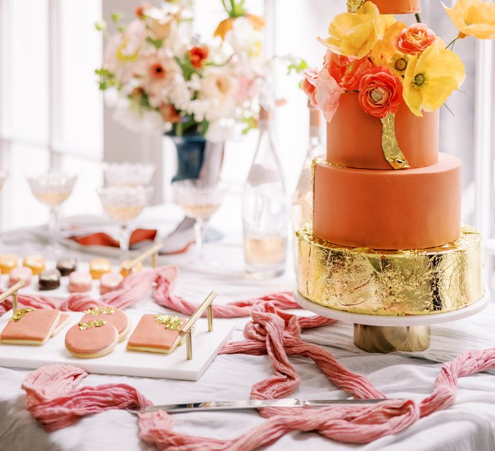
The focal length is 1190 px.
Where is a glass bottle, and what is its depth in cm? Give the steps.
Position in the image: (265, 207)
Edge pixels: (264, 277), (265, 108)
Size in pixels = √((265 − 264)² + (277 − 108)²) = 169 px
Physical size ≈ 27.5 cm
Depth = focal length × physical size / size in pixels = 1190 × 27.5 / 169 = 193.6 cm
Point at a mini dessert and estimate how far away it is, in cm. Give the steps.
Position in the image: (156, 334)
Edge pixels: (127, 344), (185, 321)
Size in pixels = √((185 − 127)² + (344 − 321)²) = 62 px
Physical size ≈ 8.1 cm
Depth = focal length × physical size / size in pixels = 1190 × 8.1 / 62 = 155.5 cm
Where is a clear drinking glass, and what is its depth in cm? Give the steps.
Position in the image: (198, 205)
Edge pixels: (195, 179), (203, 266)
Size in pixels = √((203 − 195)² + (266 − 179)²) = 87 px
Physical size ≈ 14.5 cm
Depth = focal length × physical size / size in pixels = 1190 × 14.5 / 87 = 198.3 cm
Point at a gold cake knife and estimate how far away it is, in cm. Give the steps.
Position in the image: (252, 405)
Edge pixels: (127, 409), (396, 399)
Size in pixels = √((396 − 127)² + (409 − 399)²) = 269 px
Physical size ≈ 31.7 cm
Depth = focal length × physical size / size in pixels = 1190 × 31.7 / 269 = 140.2 cm
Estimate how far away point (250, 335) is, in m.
1.605
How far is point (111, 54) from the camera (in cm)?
210.8
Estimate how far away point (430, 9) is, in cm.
198.3
